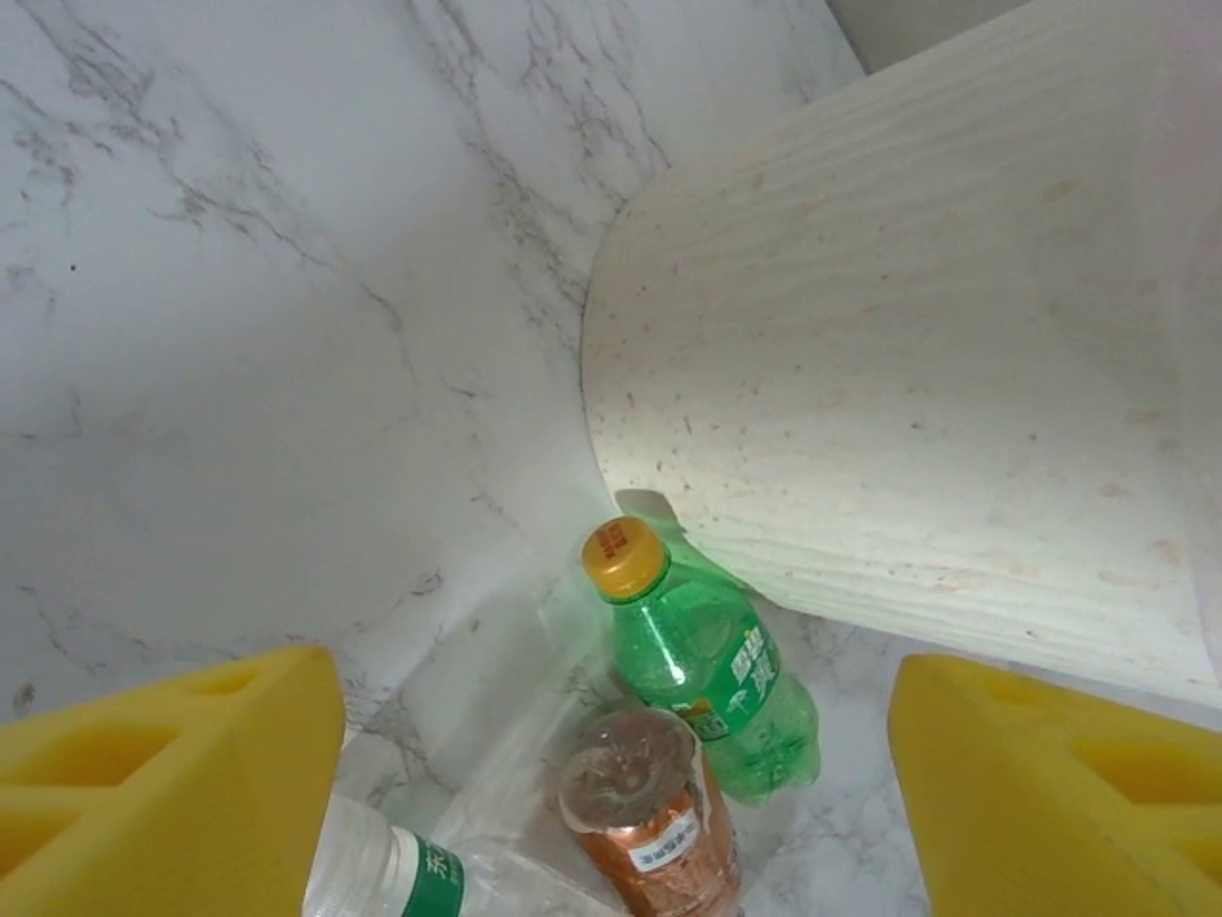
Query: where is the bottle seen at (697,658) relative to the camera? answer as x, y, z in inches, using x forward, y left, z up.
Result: 11.6, -1.4, -3.1
